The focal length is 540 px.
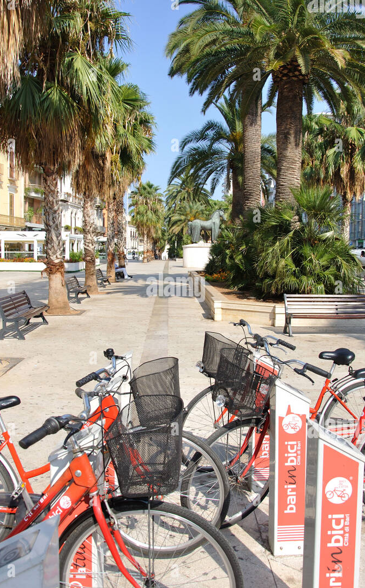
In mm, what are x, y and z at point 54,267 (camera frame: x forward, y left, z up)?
(13299, 3152, 649)

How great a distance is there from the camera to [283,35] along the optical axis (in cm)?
1249

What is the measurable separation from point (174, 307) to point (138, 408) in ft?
45.5

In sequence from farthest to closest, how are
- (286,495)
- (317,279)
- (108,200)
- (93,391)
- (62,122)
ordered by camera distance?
(108,200) > (317,279) > (62,122) > (286,495) > (93,391)

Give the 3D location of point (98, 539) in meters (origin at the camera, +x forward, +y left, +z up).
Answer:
(2.24, 0.36, -1.04)

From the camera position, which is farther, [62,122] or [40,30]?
[62,122]

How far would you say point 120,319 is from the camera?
1286cm

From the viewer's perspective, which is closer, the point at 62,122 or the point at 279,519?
the point at 279,519

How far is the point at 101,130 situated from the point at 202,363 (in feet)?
27.4

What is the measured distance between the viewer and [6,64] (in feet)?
21.7

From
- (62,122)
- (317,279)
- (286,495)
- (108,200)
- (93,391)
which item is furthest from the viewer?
(108,200)

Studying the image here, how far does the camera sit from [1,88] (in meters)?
8.22

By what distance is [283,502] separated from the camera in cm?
313

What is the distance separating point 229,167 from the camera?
24275 mm

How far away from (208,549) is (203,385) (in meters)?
4.41

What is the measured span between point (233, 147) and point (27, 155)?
13682 mm

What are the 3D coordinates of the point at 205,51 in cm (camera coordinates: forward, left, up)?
(1536, -64, 678)

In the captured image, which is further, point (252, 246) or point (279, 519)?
point (252, 246)

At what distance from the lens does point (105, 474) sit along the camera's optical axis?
242 cm

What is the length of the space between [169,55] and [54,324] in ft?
36.2

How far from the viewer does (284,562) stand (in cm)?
307

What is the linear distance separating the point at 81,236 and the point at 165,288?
39.4 meters

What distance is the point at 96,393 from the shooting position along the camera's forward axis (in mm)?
2603
